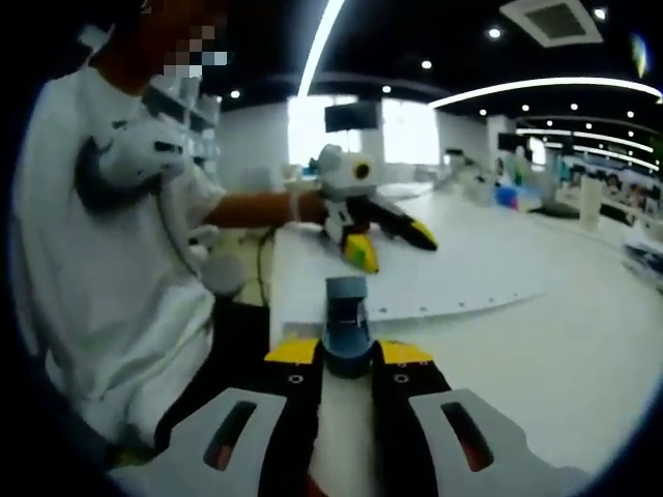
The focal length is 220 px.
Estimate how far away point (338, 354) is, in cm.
9.9
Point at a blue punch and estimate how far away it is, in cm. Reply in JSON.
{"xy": [348, 342], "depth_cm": 10.8}
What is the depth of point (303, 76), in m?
3.120
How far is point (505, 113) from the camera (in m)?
3.913
